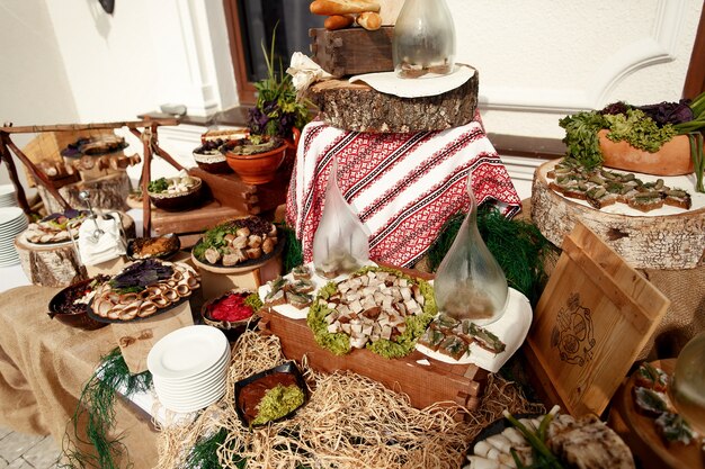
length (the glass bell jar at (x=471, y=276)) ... 33 cm
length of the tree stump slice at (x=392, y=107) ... 47 cm
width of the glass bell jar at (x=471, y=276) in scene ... 16 cm
